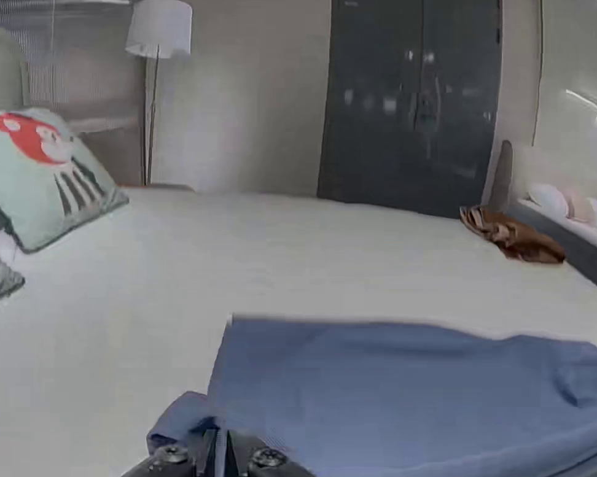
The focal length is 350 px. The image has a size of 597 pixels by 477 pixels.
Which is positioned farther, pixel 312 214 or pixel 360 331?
pixel 312 214

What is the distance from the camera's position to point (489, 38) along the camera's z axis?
7.881ft

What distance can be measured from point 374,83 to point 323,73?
395 mm

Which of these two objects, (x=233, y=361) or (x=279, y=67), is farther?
(x=279, y=67)

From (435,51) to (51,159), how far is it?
108.90 inches

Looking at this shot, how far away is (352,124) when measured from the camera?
2.63 meters

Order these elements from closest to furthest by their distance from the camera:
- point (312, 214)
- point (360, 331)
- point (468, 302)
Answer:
point (360, 331), point (468, 302), point (312, 214)

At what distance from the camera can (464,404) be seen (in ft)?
1.04

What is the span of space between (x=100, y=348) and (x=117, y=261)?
10.13 inches

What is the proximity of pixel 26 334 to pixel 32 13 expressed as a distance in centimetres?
153.7

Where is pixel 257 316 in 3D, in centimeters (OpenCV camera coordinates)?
(-5.3, 10.1, 44.5)

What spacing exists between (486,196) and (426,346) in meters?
2.93

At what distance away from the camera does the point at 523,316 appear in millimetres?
562

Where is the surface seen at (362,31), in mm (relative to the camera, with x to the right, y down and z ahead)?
(540, -1570, 2390)

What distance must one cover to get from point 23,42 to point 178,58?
144.6cm

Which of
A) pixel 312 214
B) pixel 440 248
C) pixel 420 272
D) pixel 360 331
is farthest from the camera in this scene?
pixel 312 214

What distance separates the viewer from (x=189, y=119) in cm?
249.1

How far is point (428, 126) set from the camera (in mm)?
2651

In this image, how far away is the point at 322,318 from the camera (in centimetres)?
46.9

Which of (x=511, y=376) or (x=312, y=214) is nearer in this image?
(x=511, y=376)

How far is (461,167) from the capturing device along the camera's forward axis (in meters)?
2.77

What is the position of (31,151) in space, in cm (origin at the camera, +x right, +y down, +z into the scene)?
(-59.0, -22.5, 62.3)

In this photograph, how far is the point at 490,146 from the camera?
2.71 metres
